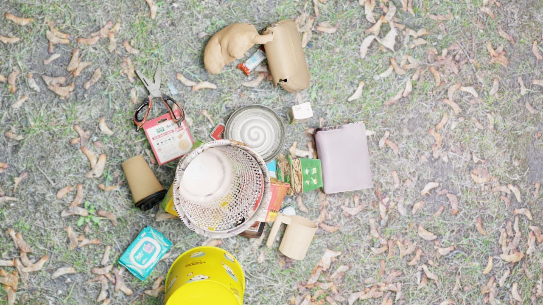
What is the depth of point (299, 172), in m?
1.075
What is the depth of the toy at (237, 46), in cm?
106.7
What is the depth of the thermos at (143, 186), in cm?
107.4
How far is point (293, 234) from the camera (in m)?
1.076
